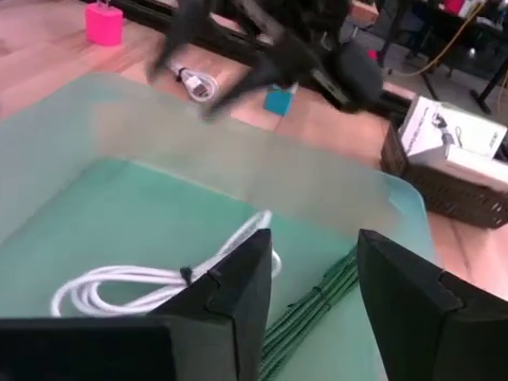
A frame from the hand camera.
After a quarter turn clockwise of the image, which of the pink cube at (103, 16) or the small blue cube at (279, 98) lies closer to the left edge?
the small blue cube

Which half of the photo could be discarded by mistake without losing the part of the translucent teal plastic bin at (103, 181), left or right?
right

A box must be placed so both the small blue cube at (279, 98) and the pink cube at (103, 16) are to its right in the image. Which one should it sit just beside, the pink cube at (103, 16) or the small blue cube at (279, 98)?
the pink cube

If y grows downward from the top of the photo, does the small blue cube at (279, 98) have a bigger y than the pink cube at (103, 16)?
yes

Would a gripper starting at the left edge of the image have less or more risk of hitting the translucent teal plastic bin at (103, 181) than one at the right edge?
more

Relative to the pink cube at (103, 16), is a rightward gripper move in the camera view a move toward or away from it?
away from

